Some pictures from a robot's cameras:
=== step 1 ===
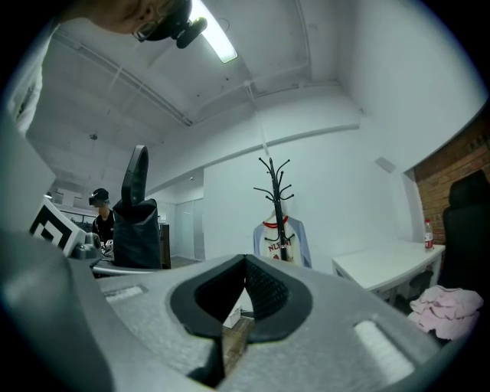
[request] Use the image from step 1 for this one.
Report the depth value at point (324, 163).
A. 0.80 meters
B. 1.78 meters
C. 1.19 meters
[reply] C. 1.19 meters
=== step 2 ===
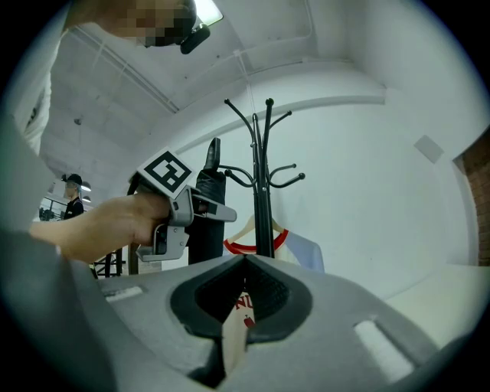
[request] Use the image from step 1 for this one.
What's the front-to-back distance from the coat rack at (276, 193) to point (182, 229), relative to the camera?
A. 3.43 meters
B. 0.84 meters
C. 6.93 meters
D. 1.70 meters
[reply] A. 3.43 meters
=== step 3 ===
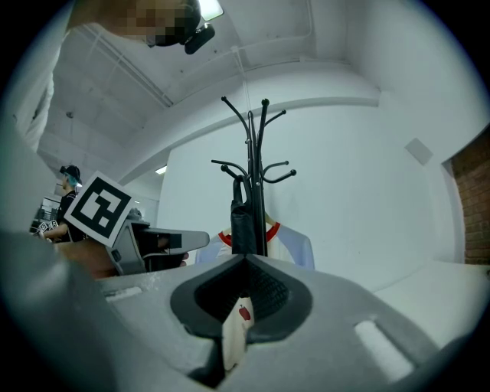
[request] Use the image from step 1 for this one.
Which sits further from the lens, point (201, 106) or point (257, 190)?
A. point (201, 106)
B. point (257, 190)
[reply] A. point (201, 106)
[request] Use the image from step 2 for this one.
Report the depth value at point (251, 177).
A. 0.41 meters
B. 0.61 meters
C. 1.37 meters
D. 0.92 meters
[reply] A. 0.41 meters
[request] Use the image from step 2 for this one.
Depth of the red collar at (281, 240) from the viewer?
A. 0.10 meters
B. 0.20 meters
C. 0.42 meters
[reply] C. 0.42 meters
